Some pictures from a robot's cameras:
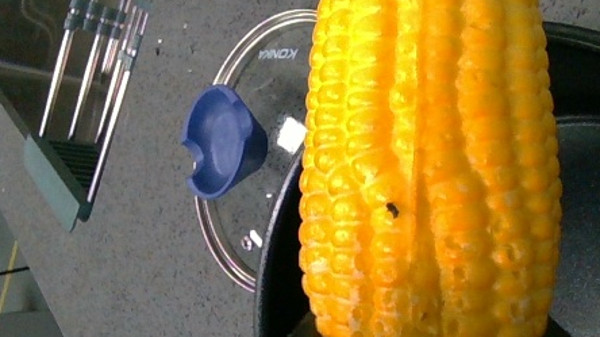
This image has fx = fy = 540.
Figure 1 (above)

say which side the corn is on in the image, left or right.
Right
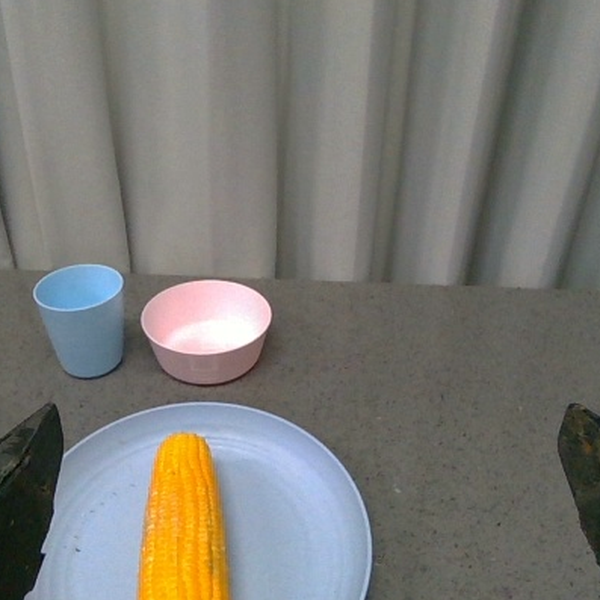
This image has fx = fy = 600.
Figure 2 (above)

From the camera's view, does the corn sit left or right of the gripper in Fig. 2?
Left
